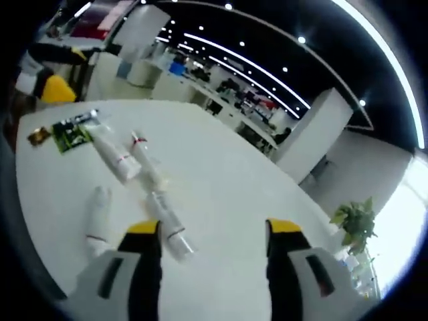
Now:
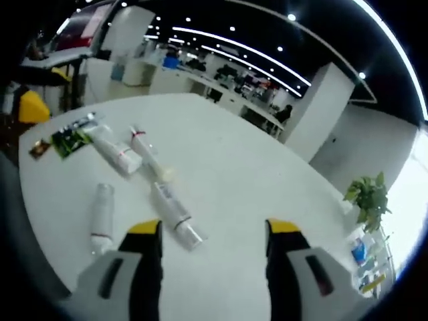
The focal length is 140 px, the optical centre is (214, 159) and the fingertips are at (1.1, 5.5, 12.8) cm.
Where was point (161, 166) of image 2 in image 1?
[159, 175]
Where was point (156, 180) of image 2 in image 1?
[154, 189]
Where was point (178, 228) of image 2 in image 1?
[171, 238]
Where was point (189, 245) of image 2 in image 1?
[181, 255]
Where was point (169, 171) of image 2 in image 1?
[166, 181]
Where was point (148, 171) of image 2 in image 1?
[146, 179]
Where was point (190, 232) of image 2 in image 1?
[182, 243]
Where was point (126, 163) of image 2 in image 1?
[125, 169]
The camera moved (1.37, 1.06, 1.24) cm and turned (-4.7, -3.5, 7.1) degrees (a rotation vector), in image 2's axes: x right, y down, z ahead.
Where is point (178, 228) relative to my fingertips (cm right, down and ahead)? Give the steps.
In image 1: (171, 238)
Lens distortion: large, but it has little effect on this depth
With the camera's turn undone = (171, 238) rotated by (4.7, 3.5, -7.1) degrees = (191, 226)
Shift in x = 191 - 178 = 13 px
Pixels from centre = 191 - 214 = -23 px
Depth = (focal length × move right - pixels from centre × move ahead) / shift = (140 × 1.37 - (-23) × 1.24) / 13 = (191.8 - (-28.52)) / 13 = 220.32 / 13 = 16.9 cm
Right of the camera ≈ -4.8 cm
Down from the camera ≈ 9.3 cm
Offset = (right, down, depth) - fingertips = (-4.8, 9.3, 16.9) - (1.1, 5.5, 12.8) = (-5.9, 3.8, 4.1) cm
Between the fingers? no
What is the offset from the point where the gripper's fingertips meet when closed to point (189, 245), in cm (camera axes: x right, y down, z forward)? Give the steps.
In image 1: (181, 255)
Lens distortion: too large to triangulate
Depth ≈ 17.5 cm
Right of the camera ≈ -3.6 cm
Down from the camera ≈ 12.5 cm
Offset = (right, down, depth) - fingertips = (-3.6, 12.5, 17.5) - (1.1, 5.5, 12.8) = (-4.7, 7.0, 4.7) cm
Between the fingers? no
